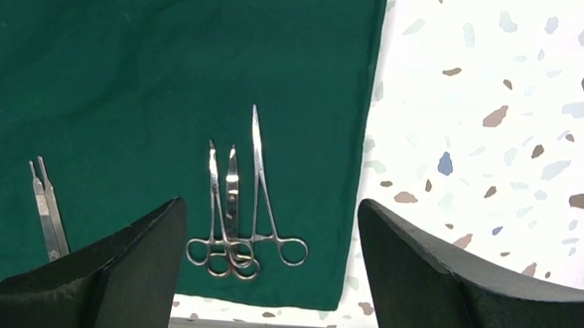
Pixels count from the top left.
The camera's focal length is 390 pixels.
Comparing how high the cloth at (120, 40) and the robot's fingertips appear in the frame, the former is higher.
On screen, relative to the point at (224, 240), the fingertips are higher.
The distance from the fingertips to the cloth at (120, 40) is 21.9 centimetres.
